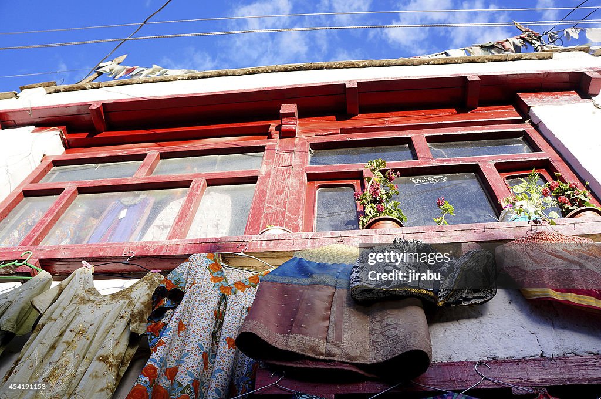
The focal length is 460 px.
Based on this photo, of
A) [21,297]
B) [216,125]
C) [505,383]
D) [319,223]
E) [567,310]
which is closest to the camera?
[505,383]

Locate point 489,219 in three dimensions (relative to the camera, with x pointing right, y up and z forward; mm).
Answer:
(1752, -188, 4246)

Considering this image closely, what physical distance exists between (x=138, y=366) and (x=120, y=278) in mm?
982

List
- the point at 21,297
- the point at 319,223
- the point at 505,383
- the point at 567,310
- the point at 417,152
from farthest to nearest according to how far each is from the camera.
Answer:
the point at 417,152 > the point at 319,223 > the point at 21,297 > the point at 567,310 > the point at 505,383

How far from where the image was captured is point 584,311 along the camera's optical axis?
2371 millimetres

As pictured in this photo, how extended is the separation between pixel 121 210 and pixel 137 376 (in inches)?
101

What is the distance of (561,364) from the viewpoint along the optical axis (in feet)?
6.98

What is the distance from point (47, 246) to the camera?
3.88m

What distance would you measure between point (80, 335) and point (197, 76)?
216 inches

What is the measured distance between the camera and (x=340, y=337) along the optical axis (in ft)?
7.16

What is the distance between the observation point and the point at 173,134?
20.9 ft

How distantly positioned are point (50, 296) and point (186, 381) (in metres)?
1.53

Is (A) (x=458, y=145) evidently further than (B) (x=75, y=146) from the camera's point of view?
No

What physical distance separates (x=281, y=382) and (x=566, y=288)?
1.54 m

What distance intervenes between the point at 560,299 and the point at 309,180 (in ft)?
10.2

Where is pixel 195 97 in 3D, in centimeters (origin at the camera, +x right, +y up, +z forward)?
(-144, 140, 627)

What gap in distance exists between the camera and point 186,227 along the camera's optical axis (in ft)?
14.7

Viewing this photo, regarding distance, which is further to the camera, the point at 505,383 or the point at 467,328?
the point at 467,328

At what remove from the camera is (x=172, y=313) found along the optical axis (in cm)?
280

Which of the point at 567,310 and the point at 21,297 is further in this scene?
the point at 21,297

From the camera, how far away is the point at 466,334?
7.89 feet

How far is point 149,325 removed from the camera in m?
2.74

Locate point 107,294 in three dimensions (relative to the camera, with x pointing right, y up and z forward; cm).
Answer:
(-138, -68, 327)
